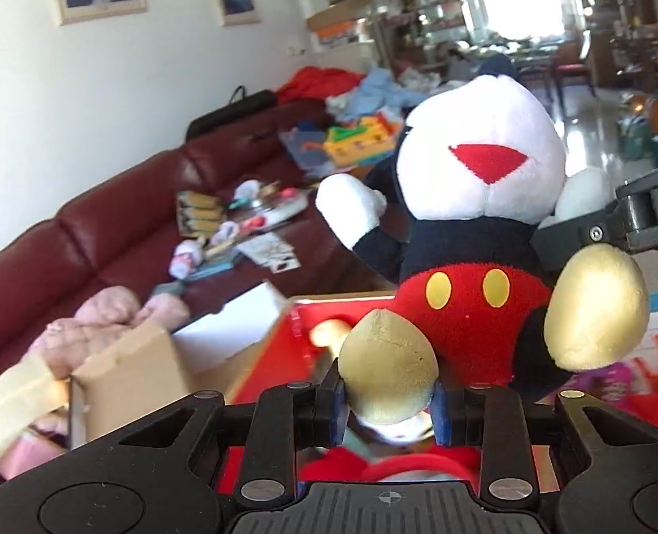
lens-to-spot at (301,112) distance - 244.9 centimetres.
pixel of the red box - (279,363)
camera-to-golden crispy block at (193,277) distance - Not in the image.
